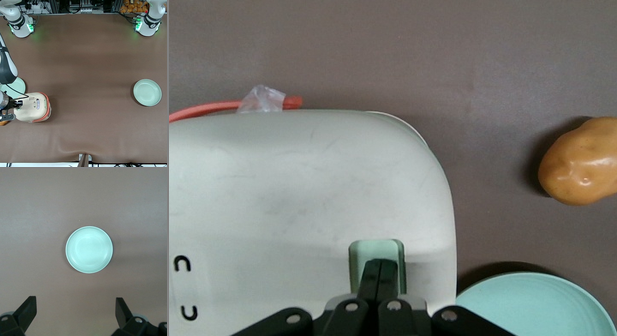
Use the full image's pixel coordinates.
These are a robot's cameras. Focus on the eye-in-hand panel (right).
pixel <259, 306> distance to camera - 163 mm.
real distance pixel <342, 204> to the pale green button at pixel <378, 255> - 29 mm.
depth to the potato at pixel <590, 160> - 269 mm.
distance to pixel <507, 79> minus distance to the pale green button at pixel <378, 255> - 160 mm.
